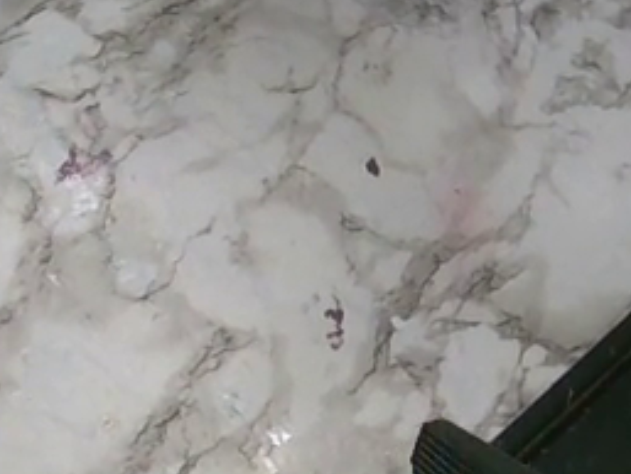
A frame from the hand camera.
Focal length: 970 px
The z-distance from the camera to the spot at pixel (x=293, y=315) is 43.2 cm.
The vector from the spot at pixel (x=3, y=180) to the spot at pixel (x=116, y=109) has a length of 6.2 cm.
The spot at pixel (x=116, y=109) is at a depth of 41.6 cm.
The real-world distance between the spot at pixel (x=293, y=315) and the spot at pixel (x=47, y=168) is approximately 12.6 cm.
The spot at pixel (x=47, y=168) has a depth from the camera of 39.2 cm.
The distance from the camera to the spot at pixel (x=116, y=209) comes out to 40.3 cm.
Seen from the camera, the spot at pixel (x=3, y=180) lies at a depth of 38.1 cm.
As the crow flies, the spot at pixel (x=116, y=209) to the spot at pixel (x=536, y=155) is 24.0 cm.
